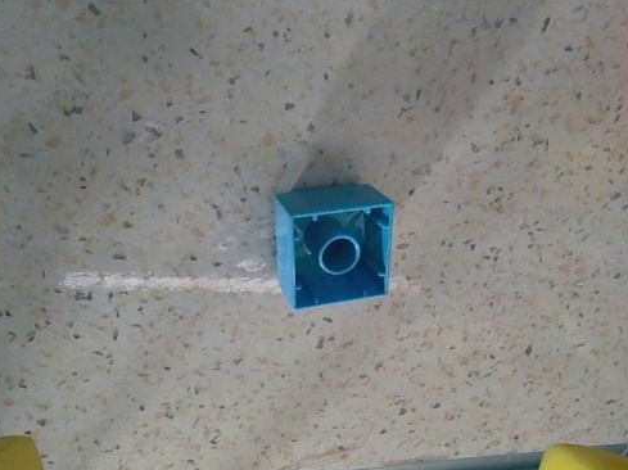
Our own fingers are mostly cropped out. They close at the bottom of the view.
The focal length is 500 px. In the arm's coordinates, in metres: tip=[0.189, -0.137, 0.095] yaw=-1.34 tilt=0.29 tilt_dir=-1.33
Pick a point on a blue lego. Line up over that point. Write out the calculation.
Blue lego: pixel (334, 230)
Where the gripper would land: (216, 274)
Offset right in the image ≈ 0.032 m
Offset up in the image ≈ 0.020 m
Image right, in the arm's axes = (cos(yaw), sin(yaw)) = (cos(-1.34), sin(-1.34)) = (0.229, -0.973)
Image up, in the arm's axes = (-sin(yaw), cos(yaw)) = (0.973, 0.229)
Move = offset right × image right + offset up × image up = 0.032 × (0.229, -0.973) + 0.020 × (0.973, 0.229) = (0.027, -0.027) m
Target = tip + move = (0.189, -0.137) + (0.027, -0.027) = (0.216, -0.164) m
Distance to move = √(0.027² + (-0.027)²) = 0.038 m
Lined up before the move (within 0.02 m)? 0.038 ≥ 0.02, so no
